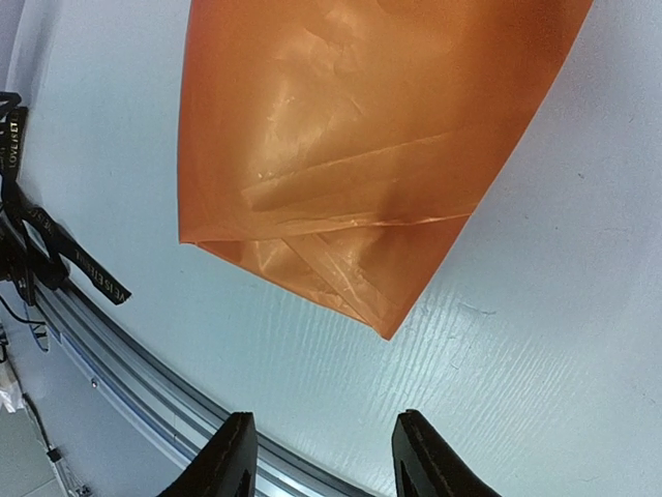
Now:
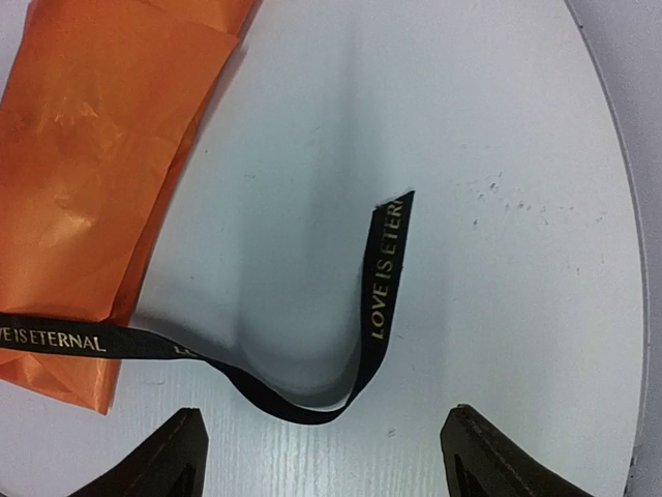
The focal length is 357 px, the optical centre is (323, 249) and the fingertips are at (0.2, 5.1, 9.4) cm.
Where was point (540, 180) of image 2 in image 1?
out of view
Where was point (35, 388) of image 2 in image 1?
[271, 278]
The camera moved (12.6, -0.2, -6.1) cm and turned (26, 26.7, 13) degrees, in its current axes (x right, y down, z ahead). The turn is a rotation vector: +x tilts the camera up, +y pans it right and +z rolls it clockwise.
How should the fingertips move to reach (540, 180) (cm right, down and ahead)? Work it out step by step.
Match in image 1: out of view, so can't triangulate
Depth ≈ 23.8 cm
Right of the camera ≈ 16.8 cm
Down from the camera ≈ -5.3 cm
From the fingertips = (right, down, depth) − fingertips = (16.8, -5.3, 23.8) − (0.2, 5.1, 9.4) = (16.6, -10.4, 14.4) cm
Between the fingers? no
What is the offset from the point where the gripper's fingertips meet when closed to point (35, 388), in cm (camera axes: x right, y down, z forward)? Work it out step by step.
Match in image 1: (271, 278)
Lens distortion: too large to triangulate
Depth ≈ 19.3 cm
Right of the camera ≈ -21.6 cm
Down from the camera ≈ 10.5 cm
From the fingertips = (right, down, depth) − fingertips = (-21.6, 10.5, 19.3) − (0.2, 5.1, 9.4) = (-21.8, 5.4, 9.9) cm
Between the fingers? no
